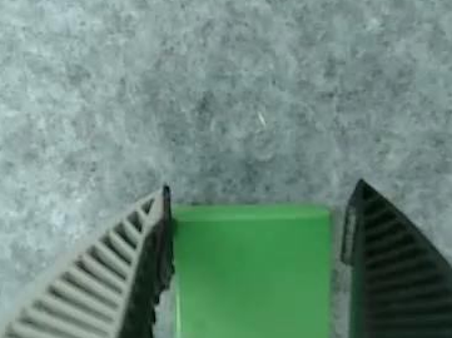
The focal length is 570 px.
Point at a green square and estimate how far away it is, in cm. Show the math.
Position in the image: (251, 262)
Edges: (175, 287), (328, 284)
Span in the image = sqrt((328 - 175)^2 + (287 - 284)^2) = 153 px
Physical span ≈ 3.4 cm
Depth = focal length * physical span / span in the image = 570 * 3.4 / 153 = 12.7 cm
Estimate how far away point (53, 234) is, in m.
0.131
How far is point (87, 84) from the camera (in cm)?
12.8
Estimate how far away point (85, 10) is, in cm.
12.7
